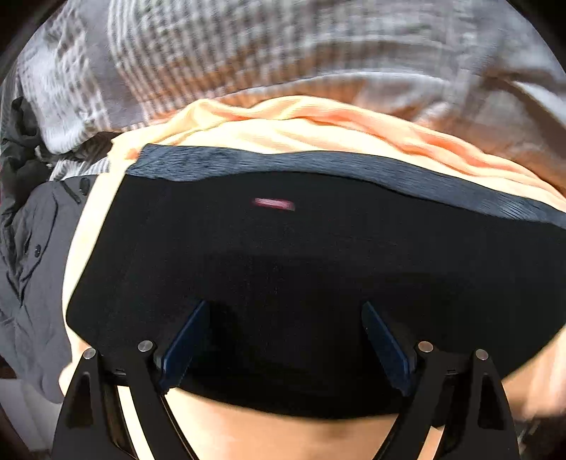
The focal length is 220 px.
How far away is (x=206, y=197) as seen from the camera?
0.501ft

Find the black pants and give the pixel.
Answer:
(283, 254)

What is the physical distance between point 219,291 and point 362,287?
8.5 cm

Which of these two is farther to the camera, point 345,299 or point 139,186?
point 139,186

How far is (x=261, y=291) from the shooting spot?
4.84 inches

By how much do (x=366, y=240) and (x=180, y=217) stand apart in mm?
131

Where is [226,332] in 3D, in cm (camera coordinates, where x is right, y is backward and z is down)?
(-3.3, -11.3, 5.2)

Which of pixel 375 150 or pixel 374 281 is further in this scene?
pixel 375 150

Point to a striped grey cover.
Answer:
[247, 50]

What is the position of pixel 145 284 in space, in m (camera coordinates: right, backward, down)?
(-0.096, -0.125, 0.030)

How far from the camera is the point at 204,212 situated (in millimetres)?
147

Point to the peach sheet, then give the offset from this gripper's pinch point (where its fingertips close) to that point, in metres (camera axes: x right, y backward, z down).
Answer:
(318, 134), offset (0.030, -0.043, -0.127)

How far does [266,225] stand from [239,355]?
82mm

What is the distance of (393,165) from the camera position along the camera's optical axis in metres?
0.15

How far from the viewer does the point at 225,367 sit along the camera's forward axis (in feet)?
0.34

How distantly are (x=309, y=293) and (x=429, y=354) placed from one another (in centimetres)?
7.5

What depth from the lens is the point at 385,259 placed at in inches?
5.04

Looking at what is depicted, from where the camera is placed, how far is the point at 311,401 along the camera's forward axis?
3.75 inches

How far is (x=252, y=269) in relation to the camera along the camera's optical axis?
0.13m
